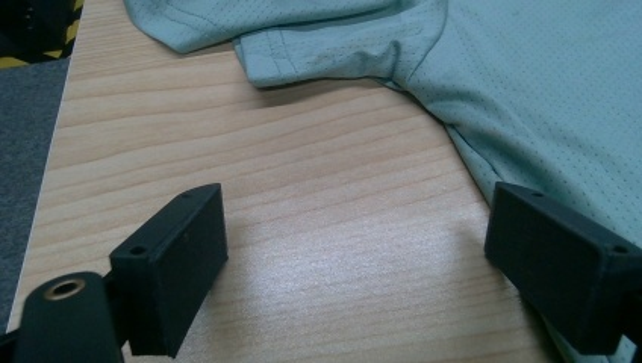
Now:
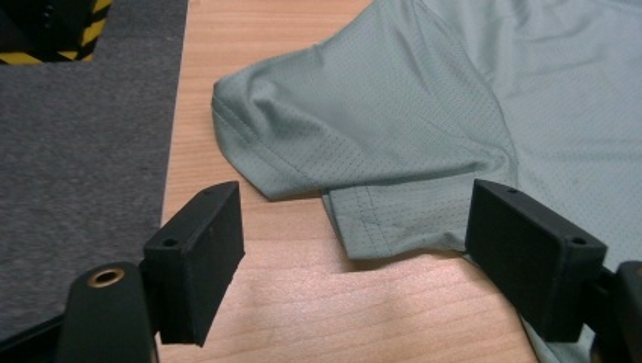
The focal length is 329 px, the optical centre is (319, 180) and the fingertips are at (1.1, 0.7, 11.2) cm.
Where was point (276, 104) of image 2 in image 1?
out of view
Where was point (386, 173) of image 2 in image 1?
[299, 11]
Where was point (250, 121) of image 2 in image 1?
out of view
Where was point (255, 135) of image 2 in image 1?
out of view
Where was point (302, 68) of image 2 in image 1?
out of view
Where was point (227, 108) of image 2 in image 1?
out of view
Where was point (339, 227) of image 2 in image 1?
[246, 62]
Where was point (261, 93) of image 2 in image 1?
out of view
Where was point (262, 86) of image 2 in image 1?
out of view
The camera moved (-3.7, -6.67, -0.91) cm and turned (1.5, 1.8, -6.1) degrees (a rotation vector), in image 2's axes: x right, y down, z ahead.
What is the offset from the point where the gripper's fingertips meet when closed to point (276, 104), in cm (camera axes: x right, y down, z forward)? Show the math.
In image 1: out of view, so can't triangulate
Depth ≈ 15.9 cm
Right of the camera = (x - centre x) * depth / focal length = (276 - 319) * 15.9 / 329 = -2.1 cm
Down from the camera = (y - centre y) * depth / focal length = (104 - 180) * 15.9 / 329 = -3.7 cm
Offset = (right, down, depth) - fingertips = (-2.1, -3.7, 15.9) - (1.1, 0.7, 11.2) = (-3.2, -4.4, 4.7) cm
Between the fingers? no
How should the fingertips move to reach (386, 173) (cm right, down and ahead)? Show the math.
In image 1: (299, 11)
Lens distortion: small
Without the rotation = (299, 11) rotated by (-1.5, -1.8, 6.1) degrees = (306, 20)
Shift in y = 20 - 173 = -153 px
Pixels from centre = 20 - 180 = -160 px
Depth = (focal length * move down - pixels from centre * move ahead) / shift = (329 * (-6.67) - (-160) * (-0.91)) / (-153) = (-2194.43 - 145.6) / (-153) = -2340.03 / (-153) = 15.3 cm
Right of the camera = (x - centre x) * depth / focal length = (386 - 319) * 15.3 / 329 = 3.1 cm
Down from the camera = (y - centre y) * depth / focal length = (173 - 180) * 15.3 / 329 = -0.3 cm
Offset = (right, down, depth) - fingertips = (3.1, -0.3, 15.3) - (1.1, 0.7, 11.2) = (2.0, -1.0, 4.1) cm
Between the fingers? no
